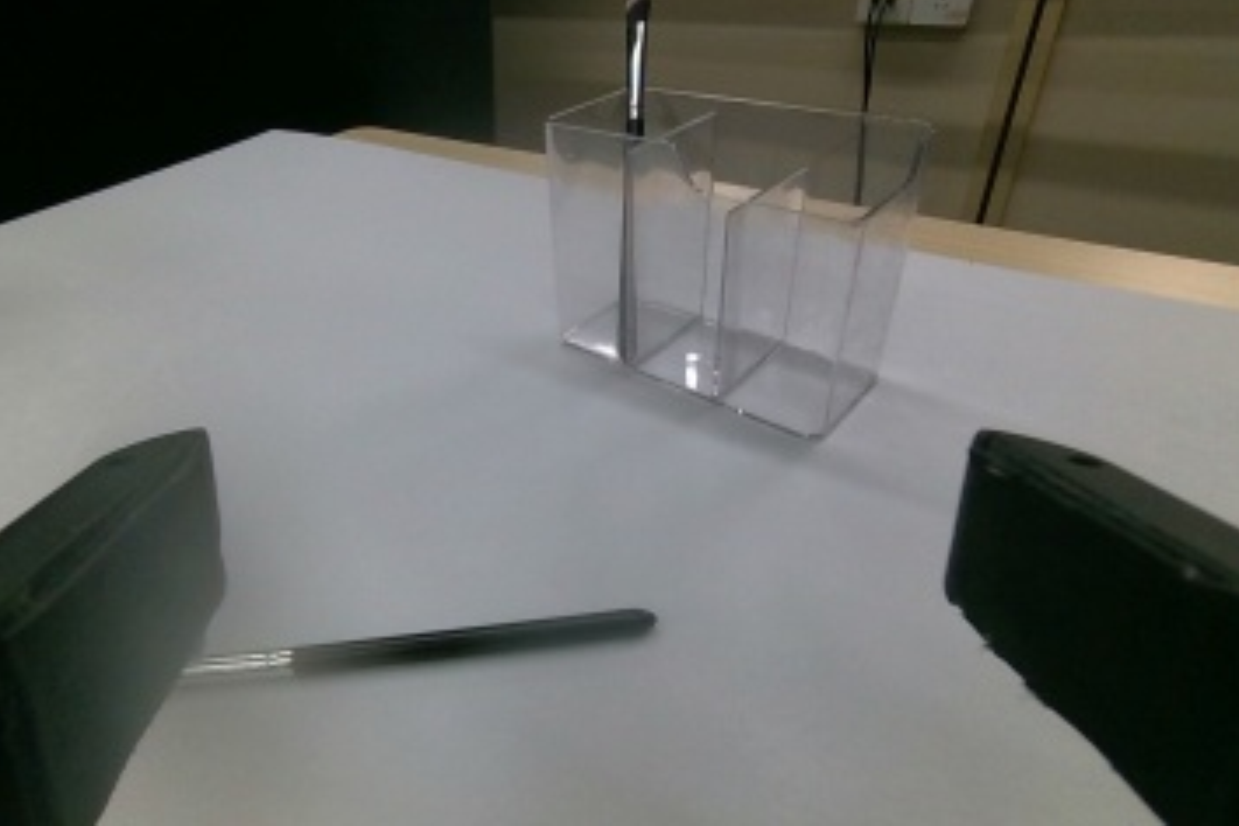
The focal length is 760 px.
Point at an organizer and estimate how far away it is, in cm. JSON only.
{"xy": [754, 204], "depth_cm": 24.8}
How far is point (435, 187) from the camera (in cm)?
53.8
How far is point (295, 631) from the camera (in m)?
0.227
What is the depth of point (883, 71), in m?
1.327
